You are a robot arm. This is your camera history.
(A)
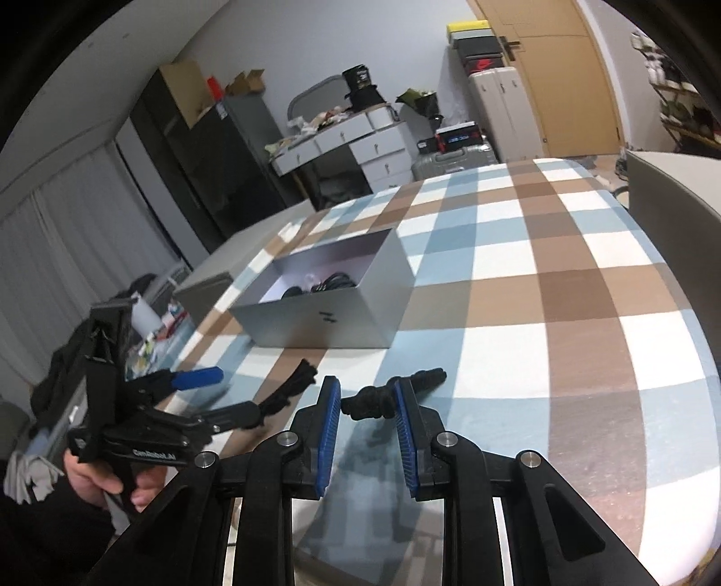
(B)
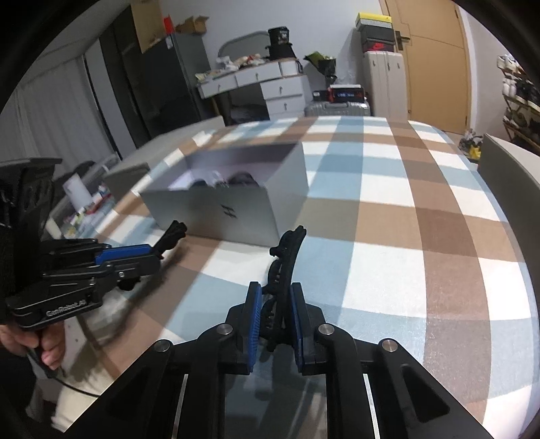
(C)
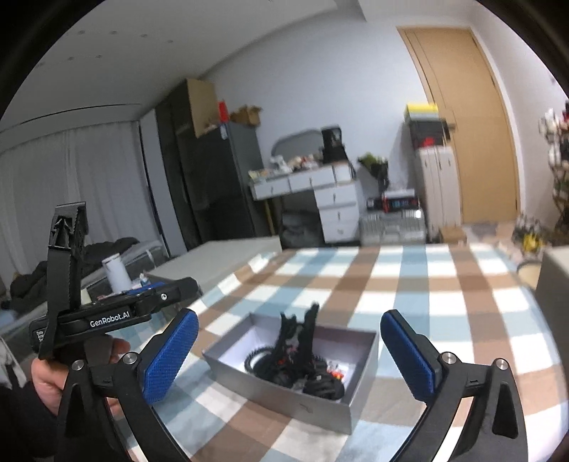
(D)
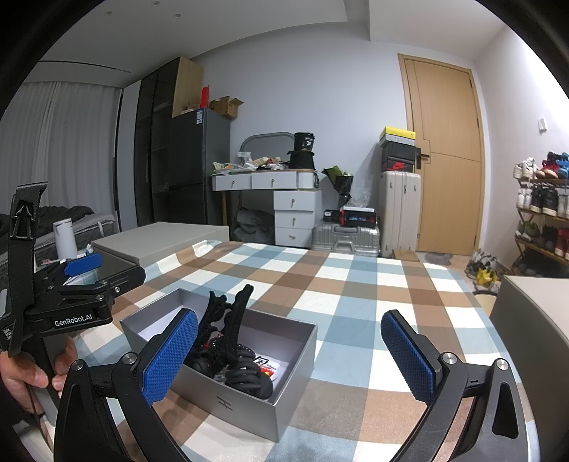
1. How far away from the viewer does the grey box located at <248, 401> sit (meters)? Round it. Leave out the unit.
0.1
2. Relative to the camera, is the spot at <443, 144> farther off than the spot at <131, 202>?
No
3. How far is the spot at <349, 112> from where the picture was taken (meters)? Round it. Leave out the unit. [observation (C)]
1.8
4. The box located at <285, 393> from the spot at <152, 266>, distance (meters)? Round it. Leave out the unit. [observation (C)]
1.8
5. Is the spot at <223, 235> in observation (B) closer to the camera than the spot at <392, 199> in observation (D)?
Yes
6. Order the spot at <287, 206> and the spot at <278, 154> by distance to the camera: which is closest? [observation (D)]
spot at <287, 206>
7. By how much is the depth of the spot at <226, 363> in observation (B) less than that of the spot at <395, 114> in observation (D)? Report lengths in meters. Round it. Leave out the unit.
1.6
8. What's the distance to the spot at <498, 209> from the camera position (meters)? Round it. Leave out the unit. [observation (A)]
0.3
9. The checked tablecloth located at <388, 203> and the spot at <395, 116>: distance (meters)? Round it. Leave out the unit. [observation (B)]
1.6
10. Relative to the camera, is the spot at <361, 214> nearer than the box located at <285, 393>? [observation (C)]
No
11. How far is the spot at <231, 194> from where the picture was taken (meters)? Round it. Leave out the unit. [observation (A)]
2.0
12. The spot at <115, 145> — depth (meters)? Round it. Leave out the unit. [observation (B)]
2.2
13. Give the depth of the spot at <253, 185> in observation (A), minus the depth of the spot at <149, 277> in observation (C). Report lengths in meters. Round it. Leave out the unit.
1.2
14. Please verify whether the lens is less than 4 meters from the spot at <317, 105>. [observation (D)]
Yes
